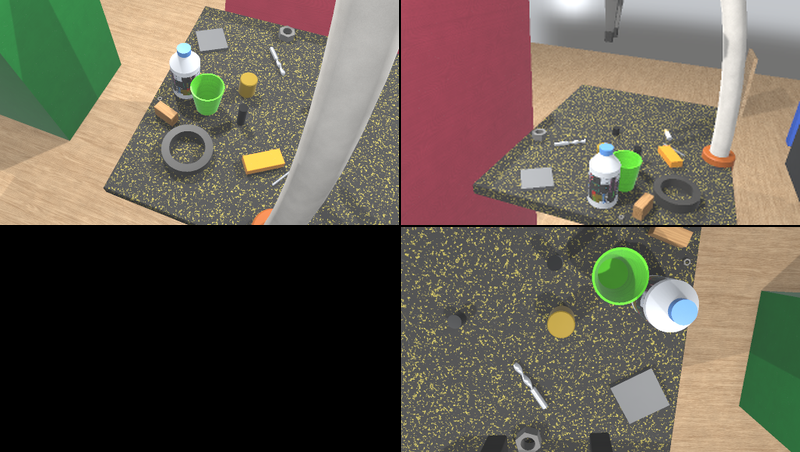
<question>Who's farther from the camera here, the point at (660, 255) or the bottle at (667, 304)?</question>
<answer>point at (660, 255)</answer>
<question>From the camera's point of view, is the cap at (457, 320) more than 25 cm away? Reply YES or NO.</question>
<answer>YES</answer>
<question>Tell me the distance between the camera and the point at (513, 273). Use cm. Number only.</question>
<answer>45.0</answer>
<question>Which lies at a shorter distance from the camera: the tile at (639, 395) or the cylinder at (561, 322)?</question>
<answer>cylinder</answer>
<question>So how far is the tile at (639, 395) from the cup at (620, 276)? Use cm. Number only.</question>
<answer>20.0</answer>
